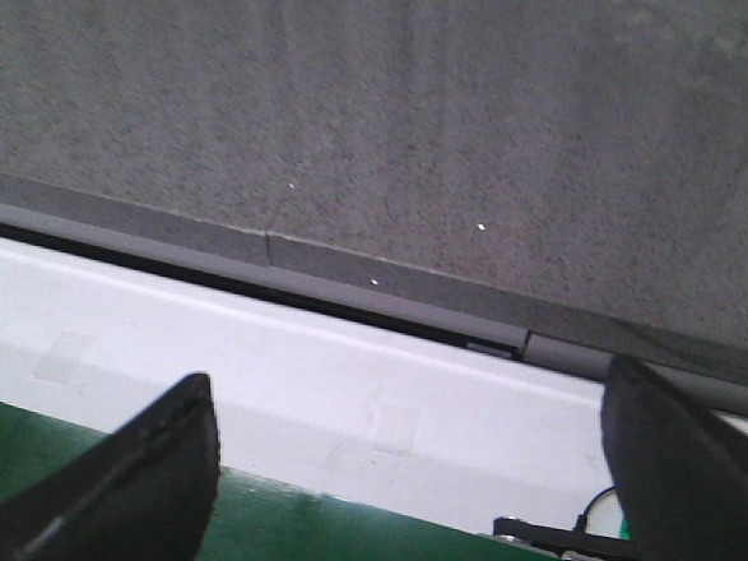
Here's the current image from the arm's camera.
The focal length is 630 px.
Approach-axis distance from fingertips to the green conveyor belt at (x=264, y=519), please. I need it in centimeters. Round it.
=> 19cm
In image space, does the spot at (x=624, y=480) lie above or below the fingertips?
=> below
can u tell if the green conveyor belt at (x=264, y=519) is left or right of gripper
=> left
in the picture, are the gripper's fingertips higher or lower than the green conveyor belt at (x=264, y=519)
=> higher
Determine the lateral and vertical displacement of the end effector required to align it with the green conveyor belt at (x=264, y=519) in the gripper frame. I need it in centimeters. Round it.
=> 9cm left and 21cm down
